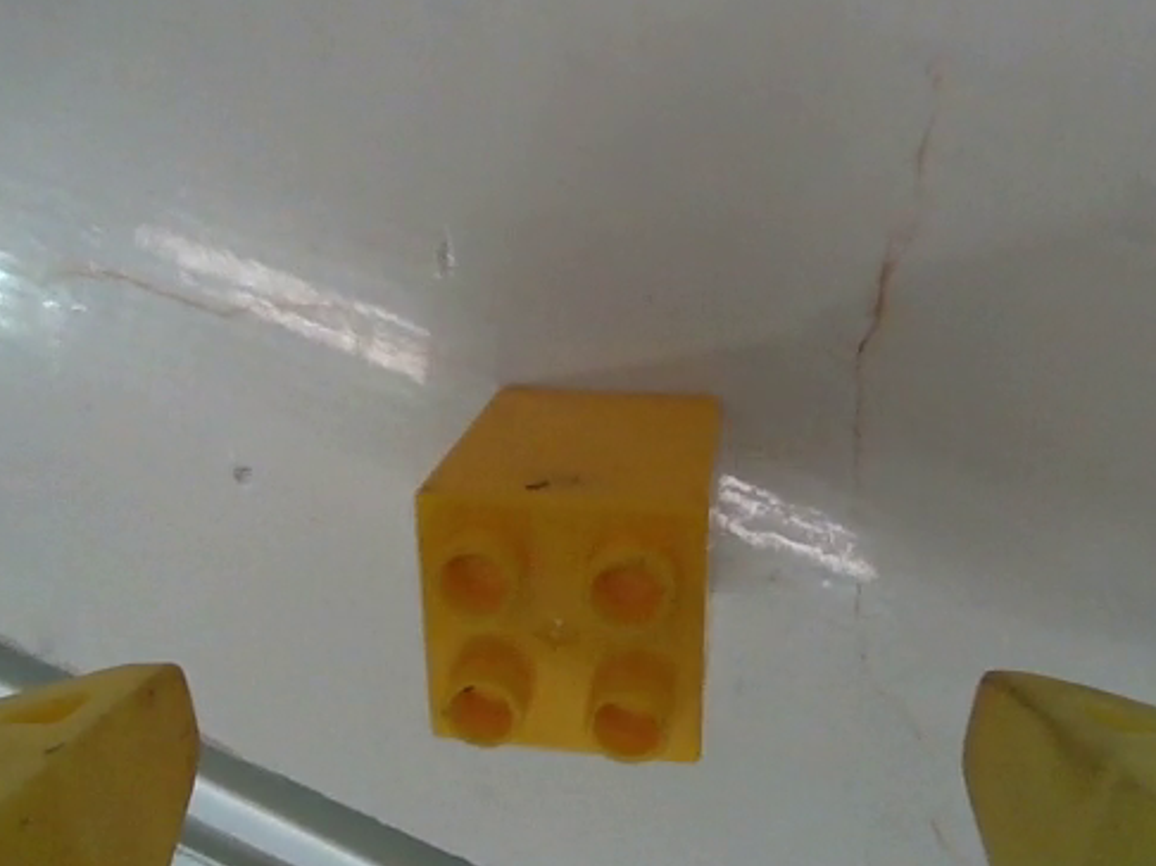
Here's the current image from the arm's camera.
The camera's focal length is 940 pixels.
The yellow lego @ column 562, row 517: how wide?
1.2 inches.
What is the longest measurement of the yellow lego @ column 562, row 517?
1.8 inches.
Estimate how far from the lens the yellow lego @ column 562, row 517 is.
3.9 inches.
